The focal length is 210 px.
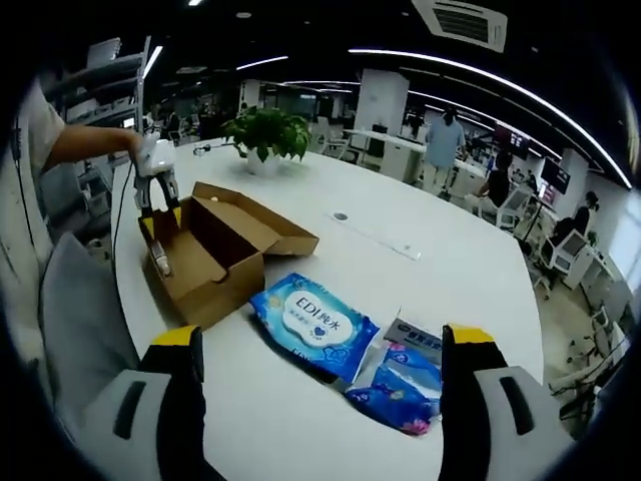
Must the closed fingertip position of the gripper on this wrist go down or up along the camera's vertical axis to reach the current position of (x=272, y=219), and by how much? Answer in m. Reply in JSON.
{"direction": "up", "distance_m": 0.095}

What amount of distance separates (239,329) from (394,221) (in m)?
0.530

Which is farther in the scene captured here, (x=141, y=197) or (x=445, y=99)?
(x=445, y=99)

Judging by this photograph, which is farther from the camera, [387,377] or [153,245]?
[153,245]

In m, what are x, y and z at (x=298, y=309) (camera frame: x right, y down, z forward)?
(-0.034, 0.107, 0.298)

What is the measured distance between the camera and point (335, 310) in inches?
12.01

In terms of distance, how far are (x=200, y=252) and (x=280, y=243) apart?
0.711 feet

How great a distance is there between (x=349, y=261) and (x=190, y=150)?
1427 mm

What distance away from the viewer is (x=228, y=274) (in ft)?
0.892

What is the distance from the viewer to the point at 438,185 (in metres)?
2.469

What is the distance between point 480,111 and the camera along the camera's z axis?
3.792 metres

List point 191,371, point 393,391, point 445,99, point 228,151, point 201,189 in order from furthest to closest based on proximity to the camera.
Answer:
point 445,99
point 228,151
point 201,189
point 393,391
point 191,371

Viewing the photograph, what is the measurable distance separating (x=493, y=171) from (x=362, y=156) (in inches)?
120.89

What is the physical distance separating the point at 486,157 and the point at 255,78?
6951 mm

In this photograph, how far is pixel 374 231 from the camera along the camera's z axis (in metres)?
0.573

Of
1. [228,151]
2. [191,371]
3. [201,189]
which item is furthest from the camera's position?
[228,151]

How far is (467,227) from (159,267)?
0.972 metres

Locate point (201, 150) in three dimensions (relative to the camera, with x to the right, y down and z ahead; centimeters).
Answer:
(-76.4, -54.5, 111.1)

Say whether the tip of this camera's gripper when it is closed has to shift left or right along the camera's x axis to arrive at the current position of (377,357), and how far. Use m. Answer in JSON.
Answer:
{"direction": "right", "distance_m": 0.060}

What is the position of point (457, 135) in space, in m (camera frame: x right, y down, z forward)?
(1.673, -1.245, 2.004)

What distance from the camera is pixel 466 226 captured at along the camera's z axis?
2.288 ft

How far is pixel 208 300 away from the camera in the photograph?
0.256 m

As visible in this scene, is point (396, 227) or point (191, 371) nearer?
point (191, 371)

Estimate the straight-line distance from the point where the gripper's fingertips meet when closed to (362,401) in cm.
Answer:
17.1

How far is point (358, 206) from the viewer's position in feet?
2.268

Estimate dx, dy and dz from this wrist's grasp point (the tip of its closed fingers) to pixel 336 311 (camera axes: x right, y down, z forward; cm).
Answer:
(1.0, 5.7, 17.6)

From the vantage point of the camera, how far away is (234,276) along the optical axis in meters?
0.283
